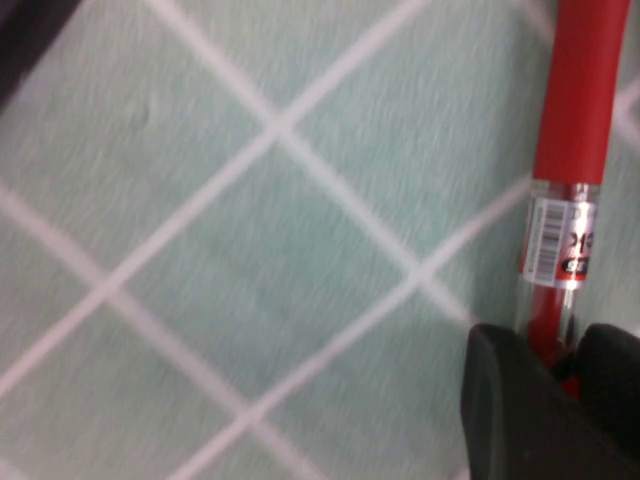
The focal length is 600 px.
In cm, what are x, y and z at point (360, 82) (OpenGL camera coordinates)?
(0.9, 3.0, -11.1)

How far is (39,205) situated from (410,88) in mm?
74

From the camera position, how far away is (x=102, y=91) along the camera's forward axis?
0.113 m

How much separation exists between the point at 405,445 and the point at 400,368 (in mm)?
17

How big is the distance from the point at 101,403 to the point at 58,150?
0.052 metres

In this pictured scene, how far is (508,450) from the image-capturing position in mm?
67

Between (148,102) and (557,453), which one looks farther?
(148,102)

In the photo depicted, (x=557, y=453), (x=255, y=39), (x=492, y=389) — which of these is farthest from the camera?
(x=255, y=39)

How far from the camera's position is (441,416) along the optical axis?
0.413 ft

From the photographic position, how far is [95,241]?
0.391ft

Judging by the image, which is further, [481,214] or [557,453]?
[481,214]

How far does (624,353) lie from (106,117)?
0.100m

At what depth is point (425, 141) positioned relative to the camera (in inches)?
4.46

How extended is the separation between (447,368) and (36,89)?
0.096 metres

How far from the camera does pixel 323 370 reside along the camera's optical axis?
0.408ft

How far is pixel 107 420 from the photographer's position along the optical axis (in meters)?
0.128

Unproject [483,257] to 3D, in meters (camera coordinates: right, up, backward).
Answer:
(0.033, -0.002, -0.118)

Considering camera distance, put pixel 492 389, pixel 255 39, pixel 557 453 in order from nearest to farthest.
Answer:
pixel 557 453
pixel 492 389
pixel 255 39

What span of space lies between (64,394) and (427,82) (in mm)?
96

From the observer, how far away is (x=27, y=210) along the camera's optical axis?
4.65 inches

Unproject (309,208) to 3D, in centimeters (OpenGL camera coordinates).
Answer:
(-0.1, 0.8, -11.7)

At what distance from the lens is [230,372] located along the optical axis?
12.5 centimetres
